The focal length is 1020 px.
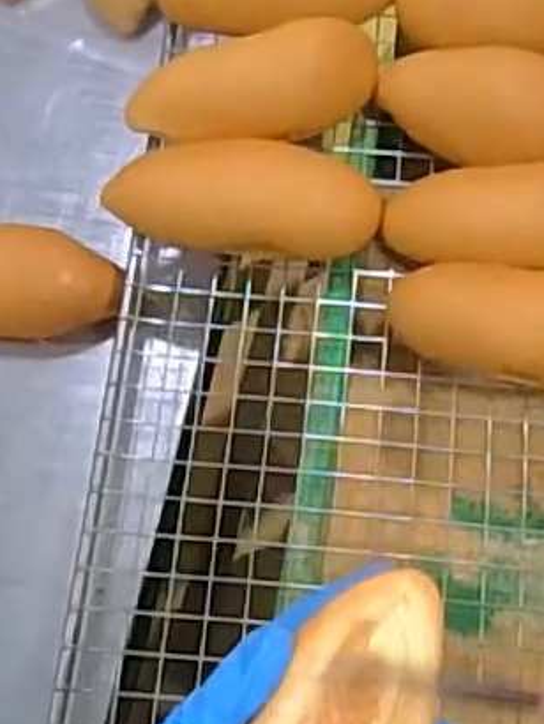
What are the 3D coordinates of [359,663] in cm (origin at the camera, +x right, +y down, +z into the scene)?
(3.0, 10.2, 34.3)

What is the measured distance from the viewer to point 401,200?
1.781 feet

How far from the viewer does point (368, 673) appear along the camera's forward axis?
34.3cm

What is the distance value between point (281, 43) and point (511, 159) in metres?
0.139

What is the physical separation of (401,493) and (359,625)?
0.242m

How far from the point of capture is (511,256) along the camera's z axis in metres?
0.532

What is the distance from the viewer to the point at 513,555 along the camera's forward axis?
572mm

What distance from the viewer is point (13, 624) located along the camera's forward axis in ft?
1.826

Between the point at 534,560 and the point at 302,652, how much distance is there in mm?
261

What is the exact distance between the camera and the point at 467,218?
533mm

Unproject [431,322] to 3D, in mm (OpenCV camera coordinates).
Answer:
(81, -20, 517)

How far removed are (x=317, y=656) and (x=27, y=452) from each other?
0.974ft

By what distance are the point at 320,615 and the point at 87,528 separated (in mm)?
199

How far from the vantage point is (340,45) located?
1.855 feet

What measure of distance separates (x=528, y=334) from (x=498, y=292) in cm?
2.6

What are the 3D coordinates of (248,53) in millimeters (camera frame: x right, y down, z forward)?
(-12, -165, 555)

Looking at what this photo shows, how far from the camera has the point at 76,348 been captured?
607 millimetres

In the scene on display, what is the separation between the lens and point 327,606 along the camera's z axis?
0.353m
